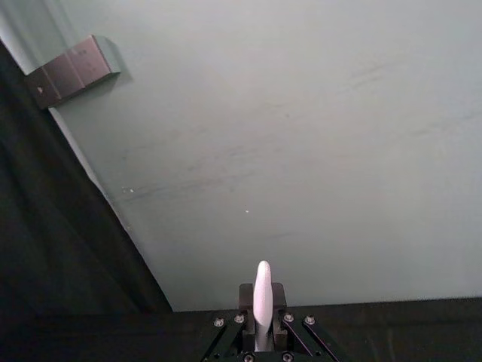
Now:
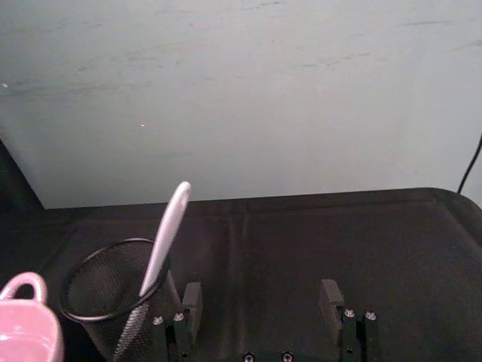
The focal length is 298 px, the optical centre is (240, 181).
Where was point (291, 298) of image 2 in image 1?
out of view
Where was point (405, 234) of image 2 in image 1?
out of view
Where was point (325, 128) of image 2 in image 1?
[452, 194]
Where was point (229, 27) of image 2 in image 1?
[325, 110]
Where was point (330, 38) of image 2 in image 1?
[442, 100]
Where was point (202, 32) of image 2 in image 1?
[298, 119]
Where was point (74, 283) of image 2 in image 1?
out of view
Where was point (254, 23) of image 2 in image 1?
[352, 101]
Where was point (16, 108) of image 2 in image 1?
[140, 207]
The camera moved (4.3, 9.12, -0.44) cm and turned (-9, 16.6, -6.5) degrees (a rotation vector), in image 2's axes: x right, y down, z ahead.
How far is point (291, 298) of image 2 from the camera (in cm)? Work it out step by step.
Same point in image 1: out of view, so can't triangulate
Depth ≈ 32.8 cm
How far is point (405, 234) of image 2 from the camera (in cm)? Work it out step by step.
Same point in image 1: out of view, so can't triangulate
Depth ≈ 38.4 cm
